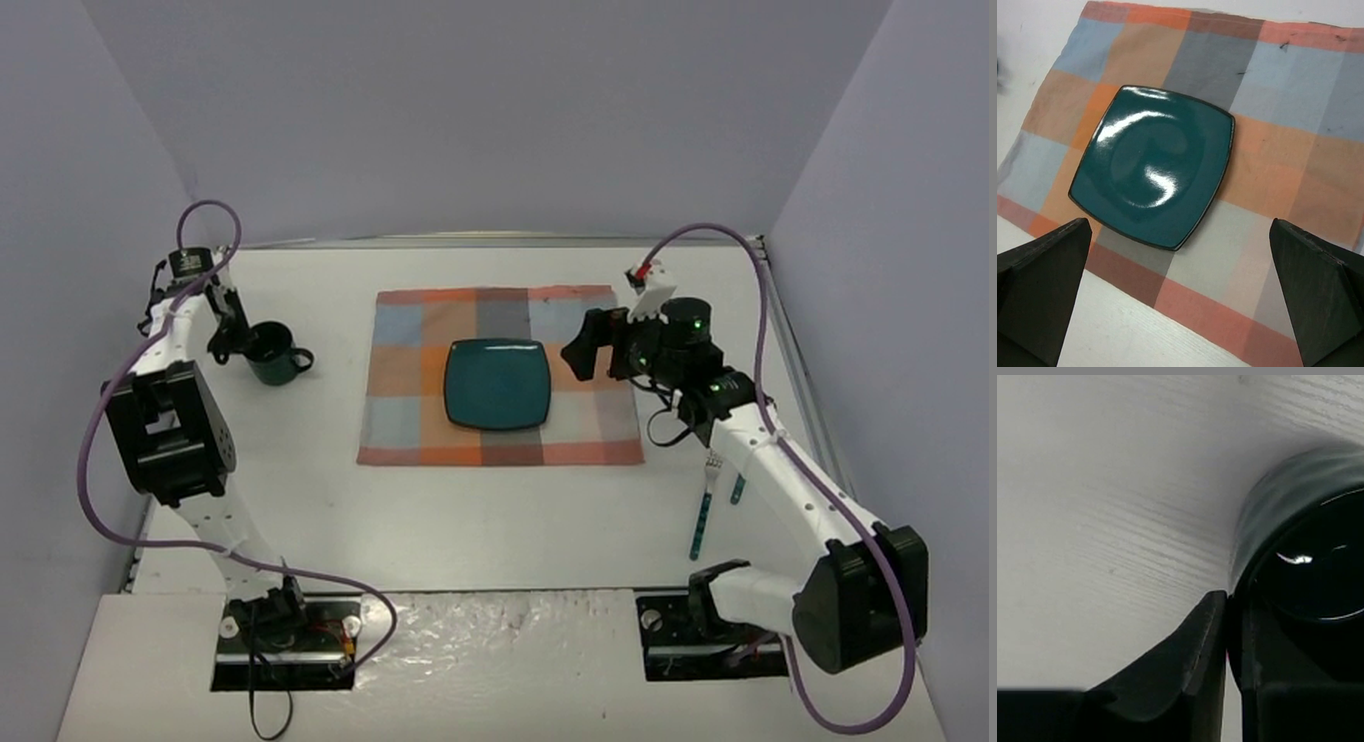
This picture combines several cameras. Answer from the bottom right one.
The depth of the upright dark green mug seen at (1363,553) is 200 millimeters.
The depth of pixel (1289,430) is 201 millimeters.
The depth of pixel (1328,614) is 210 millimeters.
